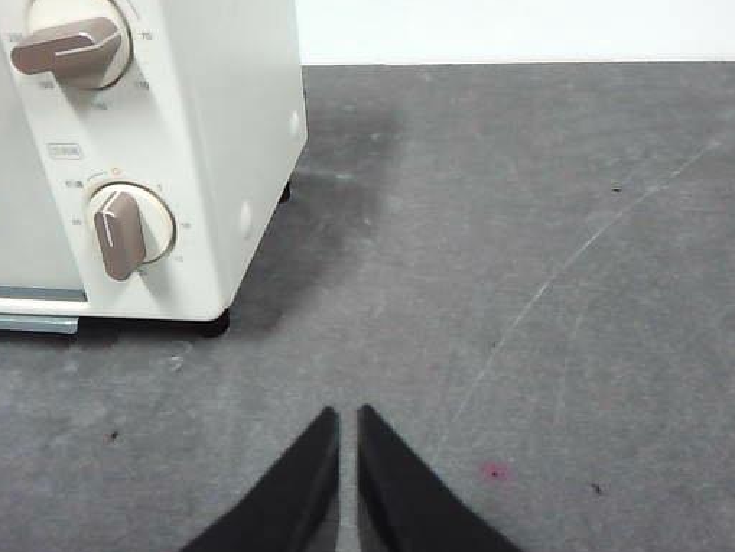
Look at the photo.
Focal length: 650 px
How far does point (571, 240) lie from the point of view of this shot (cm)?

39.1 centimetres

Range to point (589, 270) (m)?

0.365 metres

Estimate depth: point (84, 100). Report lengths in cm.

23.5 centimetres

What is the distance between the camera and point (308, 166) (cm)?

48.7 centimetres

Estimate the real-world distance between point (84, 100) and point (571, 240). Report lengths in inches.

10.9 inches

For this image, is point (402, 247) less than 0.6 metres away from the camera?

yes

